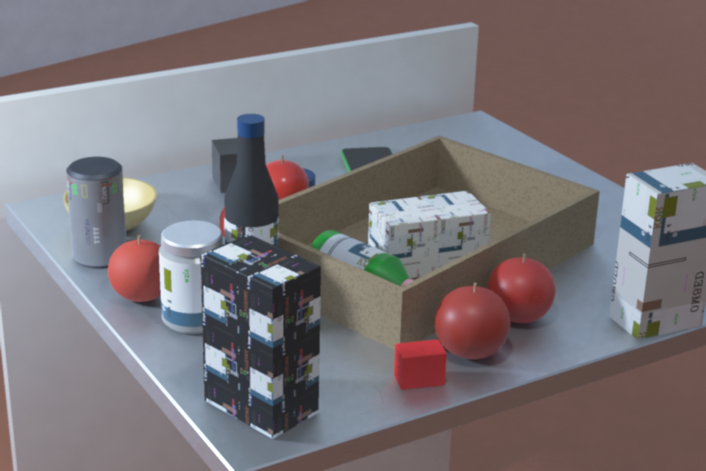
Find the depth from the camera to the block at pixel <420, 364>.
Roughly 1.40 meters
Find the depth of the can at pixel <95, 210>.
Roughly 1.60 meters
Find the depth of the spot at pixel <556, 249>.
Roughly 1.66 meters
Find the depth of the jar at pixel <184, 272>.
Roughly 1.46 meters
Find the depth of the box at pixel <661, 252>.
Roughly 1.47 meters
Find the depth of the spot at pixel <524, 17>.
Roughly 5.36 meters
